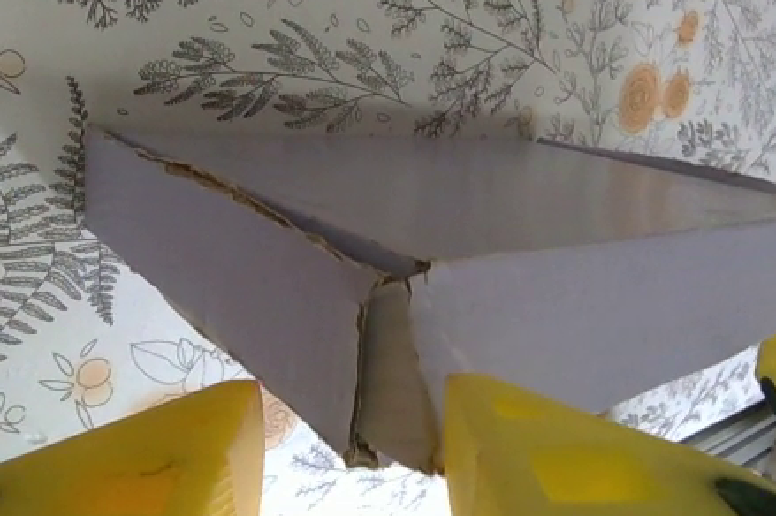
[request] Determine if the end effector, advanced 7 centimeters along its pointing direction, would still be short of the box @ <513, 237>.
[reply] nope
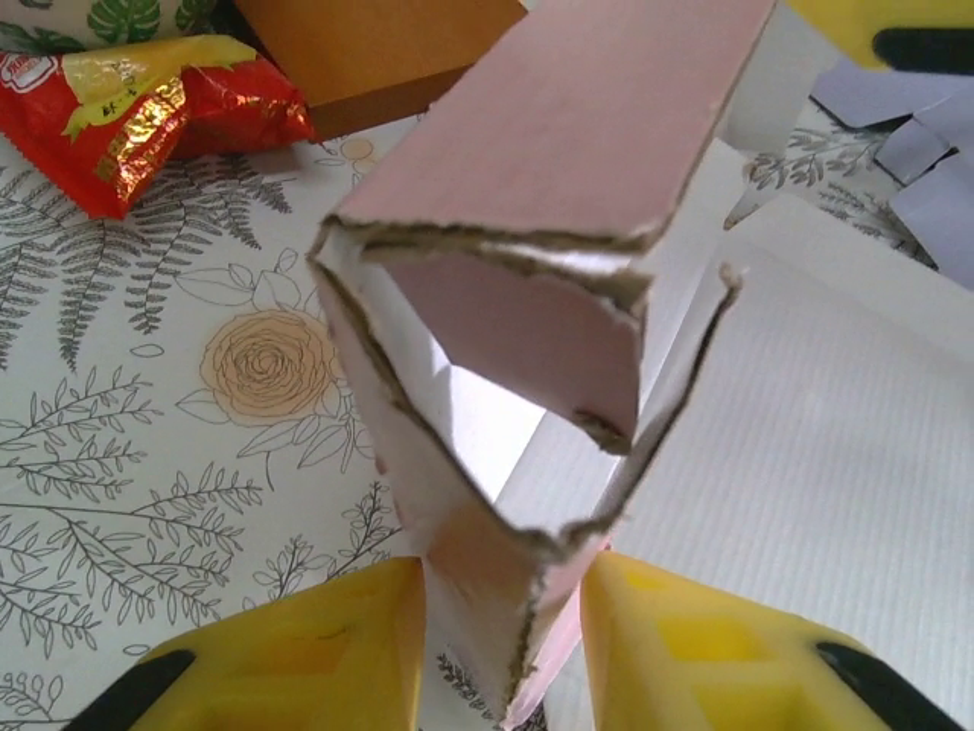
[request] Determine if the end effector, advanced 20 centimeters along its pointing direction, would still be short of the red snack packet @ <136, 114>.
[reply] nope
